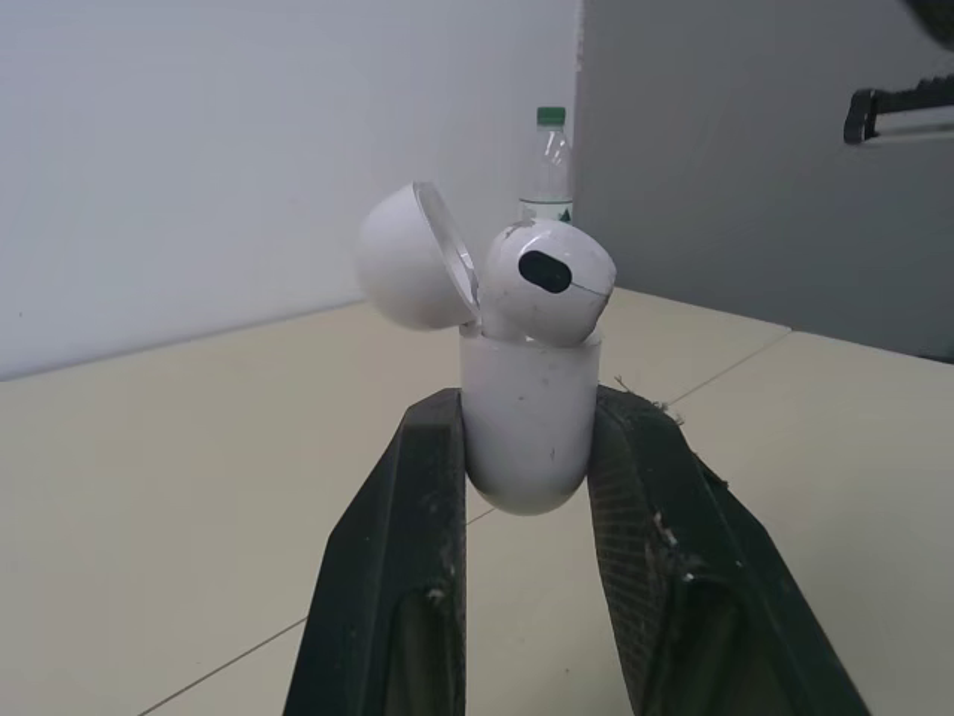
Query: i need the depth for the lid
Answer in centimetres.
Result: Approx. 7.7 cm
Query: Looking at the picture, what's the actual width of the lid (centimetres)?
Result: Approx. 1.5 cm
